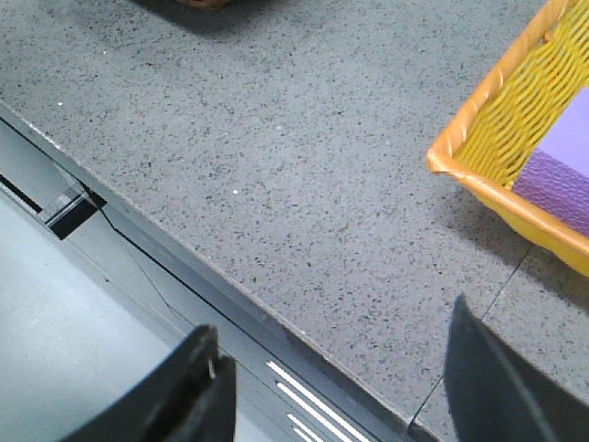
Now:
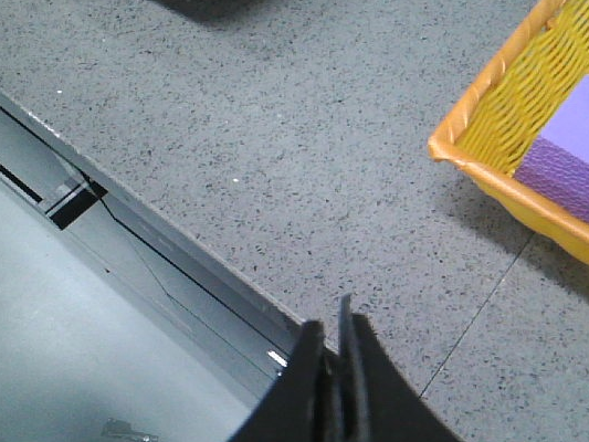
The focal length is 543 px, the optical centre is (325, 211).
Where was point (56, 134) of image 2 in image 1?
[57, 146]
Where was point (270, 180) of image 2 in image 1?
[269, 192]
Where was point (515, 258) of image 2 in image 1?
[514, 269]
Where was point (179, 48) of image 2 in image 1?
[179, 60]
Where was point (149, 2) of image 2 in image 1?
[150, 15]
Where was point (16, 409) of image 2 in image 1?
[14, 419]
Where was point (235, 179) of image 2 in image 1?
[235, 191]
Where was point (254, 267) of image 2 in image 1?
[254, 279]
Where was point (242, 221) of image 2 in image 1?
[242, 233]
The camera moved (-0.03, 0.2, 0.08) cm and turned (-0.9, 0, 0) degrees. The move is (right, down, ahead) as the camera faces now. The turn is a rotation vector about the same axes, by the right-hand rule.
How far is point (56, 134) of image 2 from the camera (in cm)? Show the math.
In image 1: (57, 146)
Lens distortion: small
Without the rotation = (57, 146) rotated by (0.9, 0, 0) degrees = (56, 137)
Parallax in y = 137 - 134 = 3 px, too small to triangulate
Estimated depth ≈ 39.4 cm
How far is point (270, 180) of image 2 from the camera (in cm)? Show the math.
In image 1: (269, 192)
Lens distortion: small
Without the rotation = (269, 192) rotated by (0.9, 0, 0) degrees = (269, 183)
Parallax in y = 183 - 180 = 3 px, too small to triangulate
Estimated depth ≈ 36.8 cm
